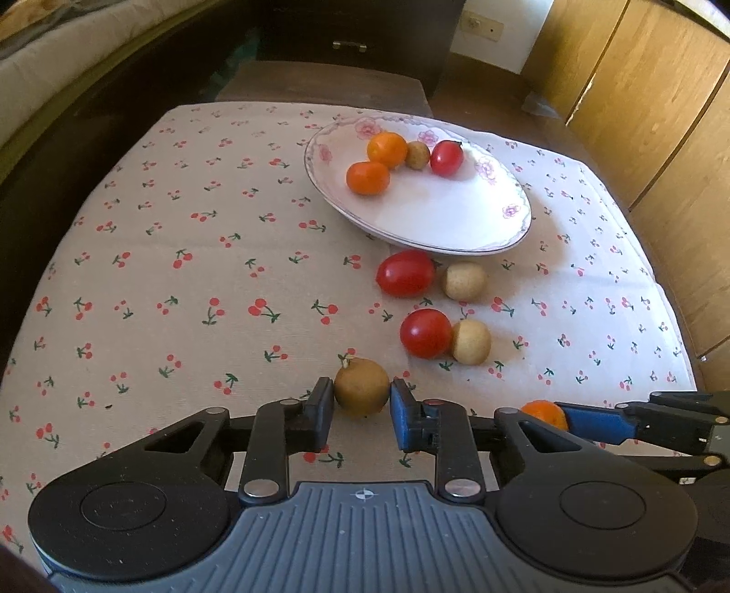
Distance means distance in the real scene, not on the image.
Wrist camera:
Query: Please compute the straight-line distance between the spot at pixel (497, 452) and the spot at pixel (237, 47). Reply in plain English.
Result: approx 93.8 cm
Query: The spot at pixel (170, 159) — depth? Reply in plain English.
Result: 25.8 cm.
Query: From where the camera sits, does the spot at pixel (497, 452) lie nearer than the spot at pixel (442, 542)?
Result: no
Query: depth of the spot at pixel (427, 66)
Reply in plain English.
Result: Close to 80.4 cm.
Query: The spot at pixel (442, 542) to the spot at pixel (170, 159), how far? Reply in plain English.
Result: roughly 33.8 cm
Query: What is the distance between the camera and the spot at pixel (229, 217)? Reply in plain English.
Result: The depth is 23.0 cm.
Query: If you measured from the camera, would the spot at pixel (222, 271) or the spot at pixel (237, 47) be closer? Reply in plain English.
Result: Closer: the spot at pixel (222, 271)
